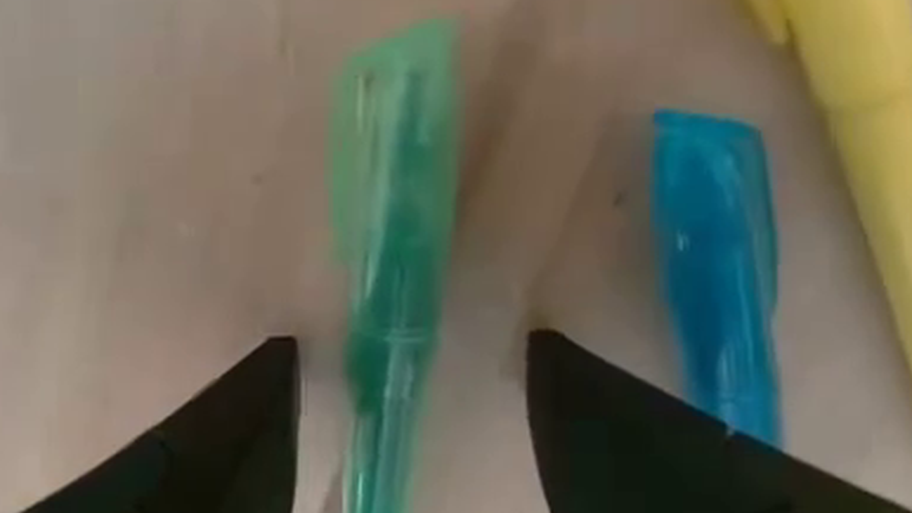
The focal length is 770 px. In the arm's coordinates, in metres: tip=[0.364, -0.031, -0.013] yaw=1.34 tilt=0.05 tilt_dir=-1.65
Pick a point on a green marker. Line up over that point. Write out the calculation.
Green marker: pixel (386, 294)
Where the gripper would land: (419, 376)
Error right in the image ≈ -0.005 m
Error up in the image ≈ 0.013 m
Image right, in the arm's axes = (cos(yaw), sin(yaw)) = (cos(1.34), sin(1.34)) = (0.229, 0.973)
Image up, in the arm's axes = (-sin(yaw), cos(yaw)) = (-0.973, 0.229)
Move = error right · image right + error up · image up = -0.005 · (0.229, 0.973) + 0.013 · (-0.973, 0.229) = (-0.014, -0.002) m
New position = tip + move = (0.364, -0.031) + (-0.014, -0.002) = (0.350, -0.033) m
Distance to move = √((-0.014)² + (-0.002)²) = 0.014 m
Lined up before moving (within 0.02 m)? 0.014 < 0.02, so yes
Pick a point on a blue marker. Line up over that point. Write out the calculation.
Blue marker: pixel (712, 294)
Where the gripper would land: (419, 376)
Error right in the image ≈ 0.036 m
Error up in the image ≈ 0.016 m
Image right, in the arm's axes = (cos(yaw), sin(yaw)) = (cos(1.34), sin(1.34)) = (0.229, 0.973)
Image up, in the arm's axes = (-sin(yaw), cos(yaw)) = (-0.973, 0.229)
Move = error right · image right + error up · image up = 0.036 · (0.229, 0.973) + 0.016 · (-0.973, 0.229) = (-0.007, 0.039) m
New position = tip + move = (0.364, -0.031) + (-0.007, 0.039) = (0.357, 0.008) m
Distance to move = √((-0.007)² + 0.039²) = 0.040 m
Lined up before moving (within 0.02 m)? 0.040 ≥ 0.02, so no
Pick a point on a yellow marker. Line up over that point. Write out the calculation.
Yellow marker: pixel (875, 119)
Where the gripper would land: (419, 376)
Error right in the image ≈ 0.051 m
Error up in the image ≈ 0.039 m
Image right, in the arm's axes = (cos(yaw), sin(yaw)) = (cos(1.34), sin(1.34)) = (0.229, 0.973)
Image up, in the arm's axes = (-sin(yaw), cos(yaw)) = (-0.973, 0.229)
Move = error right · image right + error up · image up = 0.051 · (0.229, 0.973) + 0.039 · (-0.973, 0.229) = (-0.026, 0.059) m
New position = tip + move = (0.364, -0.031) + (-0.026, 0.059) = (0.338, 0.028) m
Distance to move = √((-0.026)² + 0.059²) = 0.064 m
Lined up before moving (within 0.02 m)? 0.064 ≥ 0.02, so no
